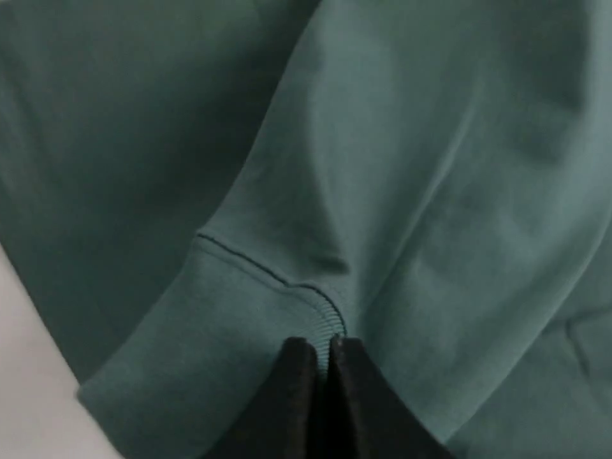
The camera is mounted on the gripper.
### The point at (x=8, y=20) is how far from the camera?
249 mm

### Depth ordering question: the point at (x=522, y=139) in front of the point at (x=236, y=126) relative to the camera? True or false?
true

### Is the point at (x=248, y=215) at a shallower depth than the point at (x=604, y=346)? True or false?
true

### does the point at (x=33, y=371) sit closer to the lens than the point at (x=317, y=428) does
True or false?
false

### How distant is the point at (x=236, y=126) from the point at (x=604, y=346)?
176 mm

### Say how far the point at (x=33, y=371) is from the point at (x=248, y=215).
133 mm

